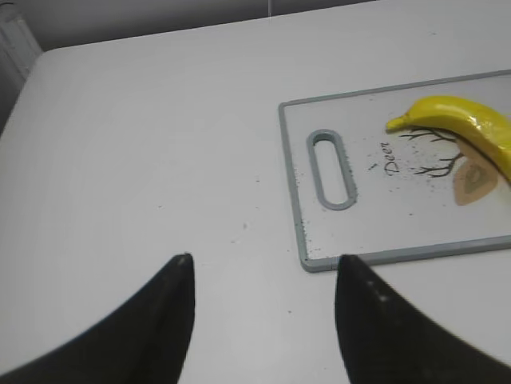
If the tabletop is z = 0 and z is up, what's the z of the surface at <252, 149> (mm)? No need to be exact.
0
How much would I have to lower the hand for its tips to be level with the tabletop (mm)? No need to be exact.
235
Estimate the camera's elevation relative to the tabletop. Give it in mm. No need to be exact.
350
